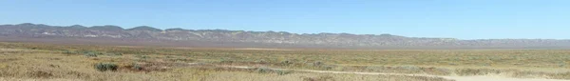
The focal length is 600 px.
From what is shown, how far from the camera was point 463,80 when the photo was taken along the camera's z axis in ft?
87.7

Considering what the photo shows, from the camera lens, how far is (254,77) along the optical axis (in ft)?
70.7

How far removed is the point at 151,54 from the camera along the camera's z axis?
66125 millimetres

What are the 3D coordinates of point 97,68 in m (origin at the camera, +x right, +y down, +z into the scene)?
(-8.07, 1.19, 25.88)

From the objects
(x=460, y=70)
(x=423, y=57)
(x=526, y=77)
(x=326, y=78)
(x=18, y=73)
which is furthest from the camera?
(x=423, y=57)

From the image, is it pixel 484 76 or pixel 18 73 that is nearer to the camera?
pixel 18 73

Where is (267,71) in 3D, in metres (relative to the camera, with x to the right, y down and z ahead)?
(-0.85, 1.51, 28.94)

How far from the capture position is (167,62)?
4056 centimetres

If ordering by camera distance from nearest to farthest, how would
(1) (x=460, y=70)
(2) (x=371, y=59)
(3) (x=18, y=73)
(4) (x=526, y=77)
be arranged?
(3) (x=18, y=73), (4) (x=526, y=77), (1) (x=460, y=70), (2) (x=371, y=59)

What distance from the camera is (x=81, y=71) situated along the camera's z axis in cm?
2117

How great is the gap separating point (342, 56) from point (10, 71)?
6230cm

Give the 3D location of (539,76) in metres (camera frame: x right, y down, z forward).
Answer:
(12.19, 1.73, 28.84)

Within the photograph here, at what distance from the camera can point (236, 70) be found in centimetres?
2992

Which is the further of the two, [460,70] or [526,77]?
[460,70]

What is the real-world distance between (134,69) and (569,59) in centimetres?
5072

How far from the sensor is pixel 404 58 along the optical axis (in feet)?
239

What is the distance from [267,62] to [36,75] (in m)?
27.4

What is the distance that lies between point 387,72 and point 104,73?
17.5 metres

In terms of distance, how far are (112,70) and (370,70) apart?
16.0m

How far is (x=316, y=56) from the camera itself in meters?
76.9

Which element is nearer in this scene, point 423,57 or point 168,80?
point 168,80

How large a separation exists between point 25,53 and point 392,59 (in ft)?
125

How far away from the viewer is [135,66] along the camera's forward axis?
2941 centimetres
